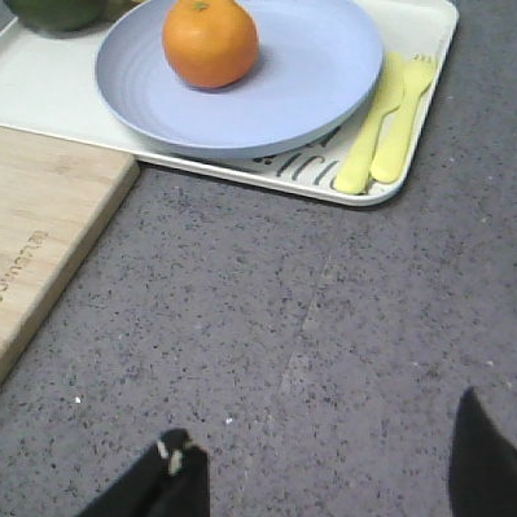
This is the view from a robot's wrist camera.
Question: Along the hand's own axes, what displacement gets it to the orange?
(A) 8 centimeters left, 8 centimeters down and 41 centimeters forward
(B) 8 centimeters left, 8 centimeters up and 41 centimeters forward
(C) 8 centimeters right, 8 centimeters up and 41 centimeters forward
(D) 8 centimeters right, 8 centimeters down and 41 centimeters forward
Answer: B

